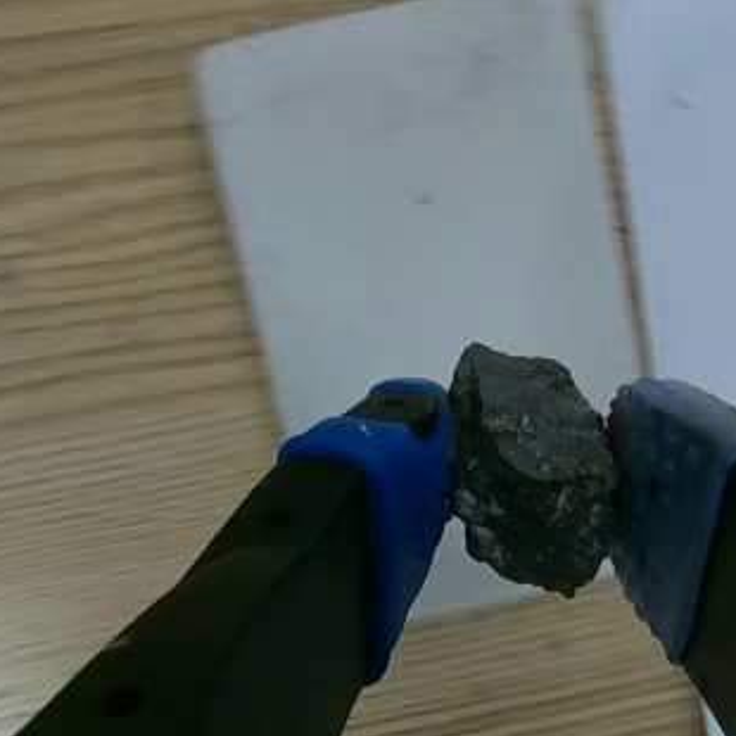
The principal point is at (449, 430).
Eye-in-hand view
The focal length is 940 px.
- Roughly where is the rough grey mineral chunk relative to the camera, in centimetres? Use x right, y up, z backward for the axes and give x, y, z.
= (1.1, -0.5, -13.0)
